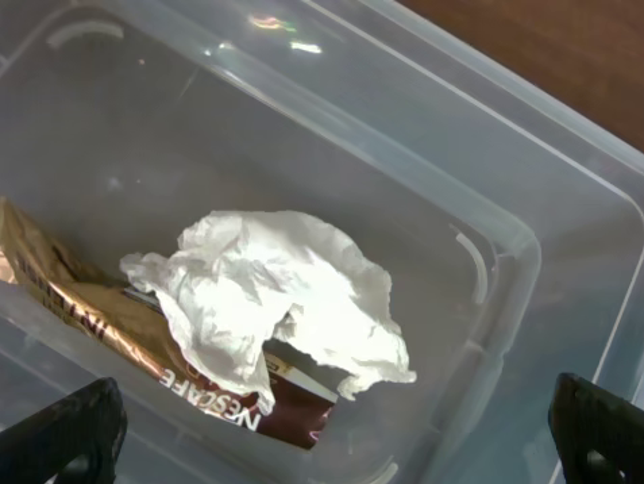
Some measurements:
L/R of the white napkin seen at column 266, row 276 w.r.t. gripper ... Left
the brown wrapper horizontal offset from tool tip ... 5.4 in left
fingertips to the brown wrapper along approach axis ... 3.7 in
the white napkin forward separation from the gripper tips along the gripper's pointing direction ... 3.1 in
